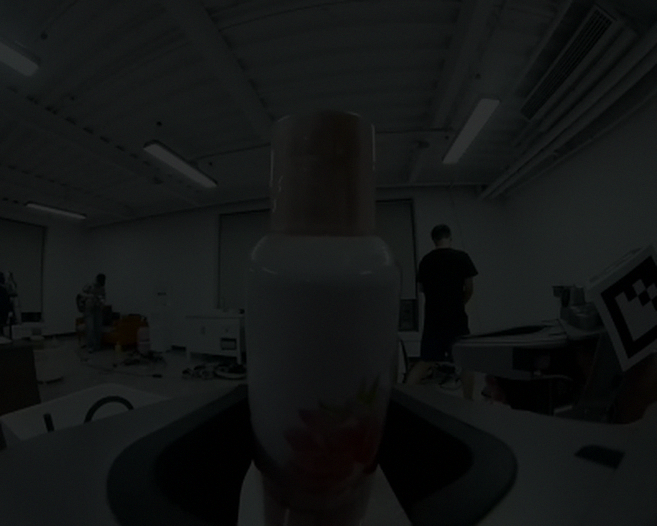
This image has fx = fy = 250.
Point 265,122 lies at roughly 2.22 metres from the camera.
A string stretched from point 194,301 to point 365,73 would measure 4.24 metres.
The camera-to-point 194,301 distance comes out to 4.08 metres.
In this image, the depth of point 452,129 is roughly 2.33 metres.
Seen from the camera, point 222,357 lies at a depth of 3.66 metres.
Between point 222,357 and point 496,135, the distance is 5.03 metres.
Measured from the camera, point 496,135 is 2.59 metres away.
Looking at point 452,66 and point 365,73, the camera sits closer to point 452,66.
